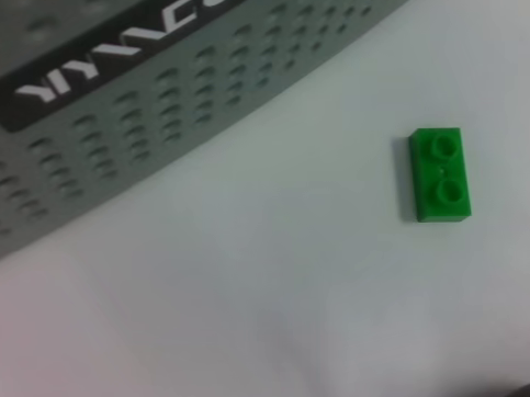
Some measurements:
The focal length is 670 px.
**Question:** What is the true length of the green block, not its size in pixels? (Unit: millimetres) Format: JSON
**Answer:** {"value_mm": 33}

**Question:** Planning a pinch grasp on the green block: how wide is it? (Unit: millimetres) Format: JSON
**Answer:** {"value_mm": 18}

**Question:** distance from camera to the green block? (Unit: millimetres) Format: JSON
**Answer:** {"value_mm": 233}

